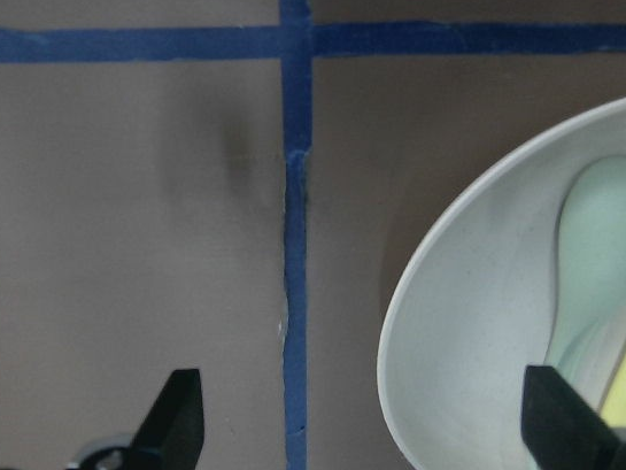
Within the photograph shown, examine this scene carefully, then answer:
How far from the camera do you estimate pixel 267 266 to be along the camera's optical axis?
0.677ft

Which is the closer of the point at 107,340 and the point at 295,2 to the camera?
the point at 295,2

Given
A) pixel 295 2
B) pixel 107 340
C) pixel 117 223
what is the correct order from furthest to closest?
pixel 107 340
pixel 117 223
pixel 295 2

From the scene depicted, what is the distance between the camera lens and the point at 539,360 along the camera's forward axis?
0.23 metres

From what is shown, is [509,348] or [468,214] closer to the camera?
[468,214]

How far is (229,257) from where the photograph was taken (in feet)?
0.67

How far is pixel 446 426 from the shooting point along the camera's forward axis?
23.2 cm

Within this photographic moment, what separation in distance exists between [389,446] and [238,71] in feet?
0.61

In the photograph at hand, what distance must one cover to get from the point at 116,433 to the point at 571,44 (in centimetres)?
23.7

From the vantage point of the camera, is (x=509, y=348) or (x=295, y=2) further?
(x=509, y=348)

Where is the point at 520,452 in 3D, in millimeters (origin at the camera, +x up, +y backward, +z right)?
(-102, -247, 97)

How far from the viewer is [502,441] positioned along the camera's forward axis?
0.803ft

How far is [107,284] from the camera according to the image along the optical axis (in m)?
0.21

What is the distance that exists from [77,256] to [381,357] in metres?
0.12

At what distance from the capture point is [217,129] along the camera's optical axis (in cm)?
18.2

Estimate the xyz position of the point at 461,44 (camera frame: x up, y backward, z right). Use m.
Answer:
(0.062, -0.175, 0.048)

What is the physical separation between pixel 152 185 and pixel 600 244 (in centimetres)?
16.2

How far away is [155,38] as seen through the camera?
169mm

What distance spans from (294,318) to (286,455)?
0.262ft

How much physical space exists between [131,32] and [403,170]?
0.10 m

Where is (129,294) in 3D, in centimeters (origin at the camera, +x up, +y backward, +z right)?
(-2.3, -20.8, -7.1)

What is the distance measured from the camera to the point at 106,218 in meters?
0.19

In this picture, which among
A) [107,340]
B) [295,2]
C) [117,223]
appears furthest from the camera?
[107,340]
